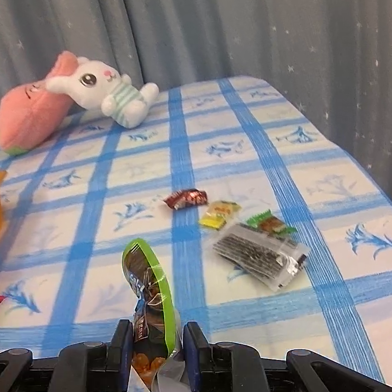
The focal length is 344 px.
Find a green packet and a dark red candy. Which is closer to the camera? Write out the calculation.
Green packet: pixel (271, 223), depth ≈ 30.9 cm
Dark red candy: pixel (185, 198), depth ≈ 37.7 cm
Comparison: 30.9 < 37.7
Closer to the camera: green packet
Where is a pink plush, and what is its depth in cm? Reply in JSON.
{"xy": [30, 117], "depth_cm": 59.2}
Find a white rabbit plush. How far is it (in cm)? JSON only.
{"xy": [108, 91], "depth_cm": 56.0}
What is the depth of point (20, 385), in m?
0.077
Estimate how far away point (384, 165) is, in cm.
96.5
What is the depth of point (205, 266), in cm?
31.1
